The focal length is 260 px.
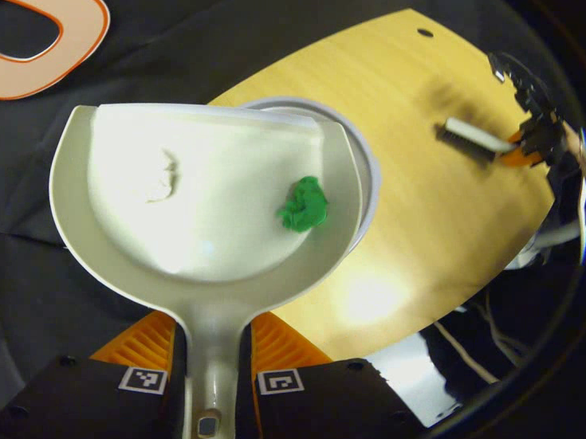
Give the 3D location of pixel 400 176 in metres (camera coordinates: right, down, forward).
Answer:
(0.240, -0.096, 0.515)

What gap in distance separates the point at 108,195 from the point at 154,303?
84 millimetres

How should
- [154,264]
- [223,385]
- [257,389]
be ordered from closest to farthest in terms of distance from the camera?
[257,389] → [223,385] → [154,264]

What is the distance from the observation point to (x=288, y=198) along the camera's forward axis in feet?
0.578

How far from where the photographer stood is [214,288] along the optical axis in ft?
0.473

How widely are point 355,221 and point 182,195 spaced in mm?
113

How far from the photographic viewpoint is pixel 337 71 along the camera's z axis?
0.554m

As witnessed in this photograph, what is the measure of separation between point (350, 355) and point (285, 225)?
1.636ft

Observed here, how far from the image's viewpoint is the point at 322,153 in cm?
18.9

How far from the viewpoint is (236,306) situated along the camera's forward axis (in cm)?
12.7

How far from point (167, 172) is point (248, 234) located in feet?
0.231

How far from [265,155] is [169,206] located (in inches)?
3.04

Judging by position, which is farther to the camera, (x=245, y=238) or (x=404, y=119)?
(x=404, y=119)

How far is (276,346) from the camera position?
0.100 meters

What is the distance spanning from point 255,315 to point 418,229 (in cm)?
48.0

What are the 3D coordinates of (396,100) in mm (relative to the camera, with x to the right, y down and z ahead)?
(279, -305, 527)

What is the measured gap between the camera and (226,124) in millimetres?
160

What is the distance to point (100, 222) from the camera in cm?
12.5

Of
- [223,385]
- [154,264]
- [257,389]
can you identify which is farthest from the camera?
[154,264]

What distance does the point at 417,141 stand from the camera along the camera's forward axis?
51.1 centimetres

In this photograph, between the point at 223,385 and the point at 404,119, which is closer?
the point at 223,385

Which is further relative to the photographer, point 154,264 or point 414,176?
point 414,176

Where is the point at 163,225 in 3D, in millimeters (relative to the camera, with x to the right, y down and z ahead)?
(-80, 5, 144)
